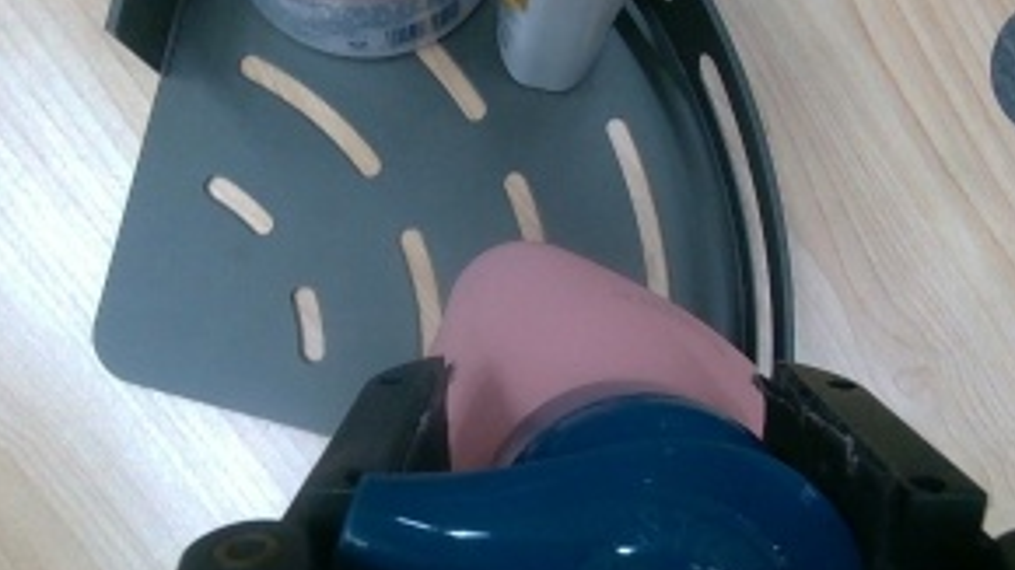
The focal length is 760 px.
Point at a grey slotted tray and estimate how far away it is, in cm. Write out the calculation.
Position in the image: (250, 323)
Edges: (131, 201), (775, 201)
Apparent size = 775 - 131 = 644 px
Real size ~ 20.8 cm
Depth = focal length * real size / apparent size = 760 * 20.8 / 644 = 24.5 cm
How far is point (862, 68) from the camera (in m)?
0.268
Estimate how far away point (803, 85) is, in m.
0.267
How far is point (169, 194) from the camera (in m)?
0.250
